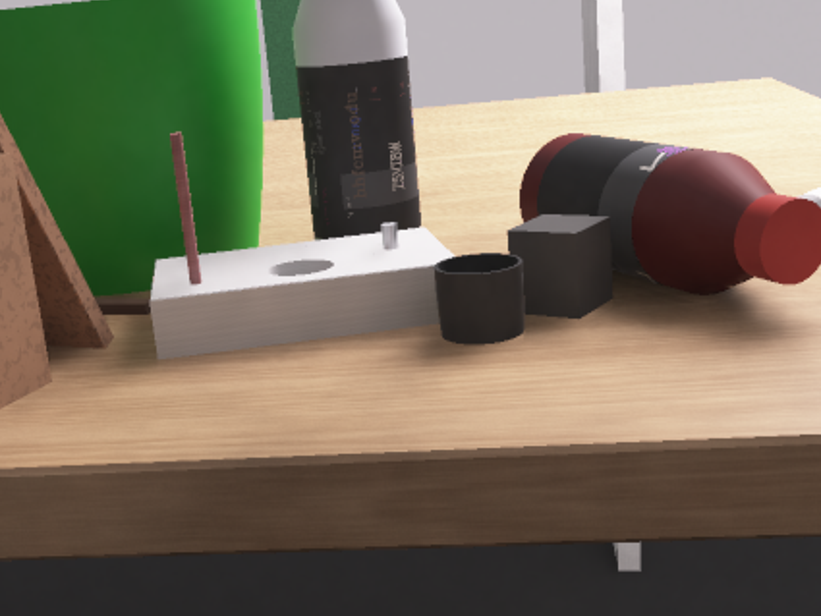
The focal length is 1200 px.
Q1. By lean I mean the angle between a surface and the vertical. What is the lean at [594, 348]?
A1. about 90 deg

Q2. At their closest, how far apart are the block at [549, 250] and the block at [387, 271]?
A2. about 1.9 cm

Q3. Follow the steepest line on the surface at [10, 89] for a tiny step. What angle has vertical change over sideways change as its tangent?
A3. about 88 deg

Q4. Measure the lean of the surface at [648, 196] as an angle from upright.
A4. about 30 deg

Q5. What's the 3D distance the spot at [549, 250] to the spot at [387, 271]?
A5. about 6.0 cm

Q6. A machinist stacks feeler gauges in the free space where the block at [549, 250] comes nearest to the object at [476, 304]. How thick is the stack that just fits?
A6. about 1.0 cm

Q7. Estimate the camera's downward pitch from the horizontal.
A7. about 15 deg

